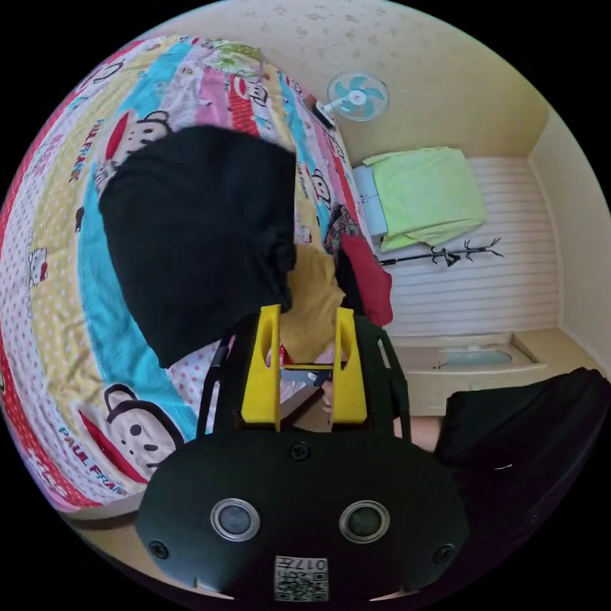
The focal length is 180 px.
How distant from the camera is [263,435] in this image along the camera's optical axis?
50 millimetres

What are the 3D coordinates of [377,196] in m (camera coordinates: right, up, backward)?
(0.706, 1.193, -1.551)

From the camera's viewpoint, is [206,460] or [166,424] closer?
[206,460]

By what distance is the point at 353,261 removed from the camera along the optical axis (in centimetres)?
58.4

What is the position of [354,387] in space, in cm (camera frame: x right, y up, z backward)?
(2.0, -3.3, -7.3)

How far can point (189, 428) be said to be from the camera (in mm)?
219

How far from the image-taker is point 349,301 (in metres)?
0.57

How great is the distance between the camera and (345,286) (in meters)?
0.58

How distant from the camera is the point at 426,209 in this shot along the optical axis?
1375 millimetres

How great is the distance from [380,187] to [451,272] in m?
1.25

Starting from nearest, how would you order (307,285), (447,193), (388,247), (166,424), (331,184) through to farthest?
(166,424) → (307,285) → (331,184) → (447,193) → (388,247)

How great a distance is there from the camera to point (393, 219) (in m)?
1.56

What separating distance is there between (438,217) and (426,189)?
30.0 cm

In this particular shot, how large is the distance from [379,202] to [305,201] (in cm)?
147.1

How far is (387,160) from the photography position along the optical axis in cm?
135.6

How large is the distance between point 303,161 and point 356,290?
545 millimetres

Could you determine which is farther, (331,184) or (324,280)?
(331,184)
